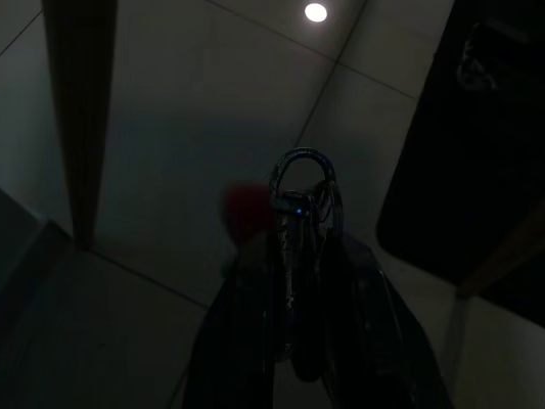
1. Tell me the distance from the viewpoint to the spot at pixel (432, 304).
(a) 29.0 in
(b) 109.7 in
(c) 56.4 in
(a)
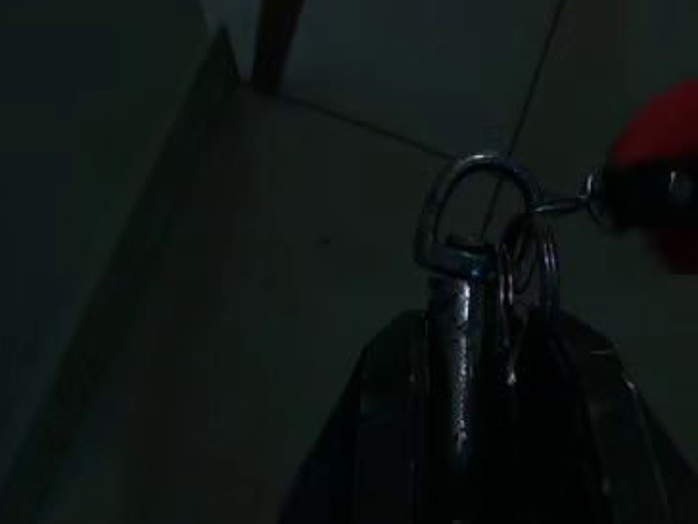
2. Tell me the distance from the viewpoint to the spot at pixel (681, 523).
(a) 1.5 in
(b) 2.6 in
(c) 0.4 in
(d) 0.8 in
(b)
